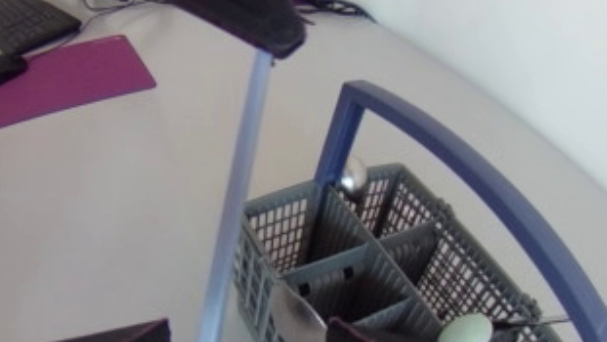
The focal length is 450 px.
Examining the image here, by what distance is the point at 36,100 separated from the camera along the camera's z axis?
590 mm

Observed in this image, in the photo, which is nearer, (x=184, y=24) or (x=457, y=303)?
(x=457, y=303)

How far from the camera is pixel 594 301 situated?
153mm

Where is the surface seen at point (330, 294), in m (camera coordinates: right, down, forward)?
(0.020, 0.084, 0.297)

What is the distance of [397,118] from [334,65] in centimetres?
56.7

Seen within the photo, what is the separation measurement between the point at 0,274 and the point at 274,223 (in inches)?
10.89

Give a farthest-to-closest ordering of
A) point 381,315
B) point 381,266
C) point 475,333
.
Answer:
point 381,266
point 381,315
point 475,333

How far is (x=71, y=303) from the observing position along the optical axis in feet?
1.122

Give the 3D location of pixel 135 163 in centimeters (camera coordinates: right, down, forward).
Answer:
(-19.9, -1.2, 50.3)

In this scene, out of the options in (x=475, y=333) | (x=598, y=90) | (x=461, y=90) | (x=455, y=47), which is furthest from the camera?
(x=455, y=47)

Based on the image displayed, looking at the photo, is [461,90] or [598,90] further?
[461,90]

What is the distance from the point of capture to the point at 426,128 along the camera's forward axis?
0.724 ft

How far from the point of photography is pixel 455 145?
0.210 metres

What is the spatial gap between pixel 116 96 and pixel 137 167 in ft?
0.593

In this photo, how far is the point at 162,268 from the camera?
39.0 centimetres

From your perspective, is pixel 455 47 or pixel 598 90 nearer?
pixel 598 90

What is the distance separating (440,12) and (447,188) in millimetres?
472

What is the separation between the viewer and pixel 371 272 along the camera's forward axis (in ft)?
0.954

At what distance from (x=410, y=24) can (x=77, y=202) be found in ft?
2.539

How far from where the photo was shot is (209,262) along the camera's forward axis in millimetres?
405

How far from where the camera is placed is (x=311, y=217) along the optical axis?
0.338 metres

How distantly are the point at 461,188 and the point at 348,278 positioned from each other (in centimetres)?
30.8

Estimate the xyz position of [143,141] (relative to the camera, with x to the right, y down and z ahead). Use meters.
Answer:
(-0.202, -0.040, 0.538)
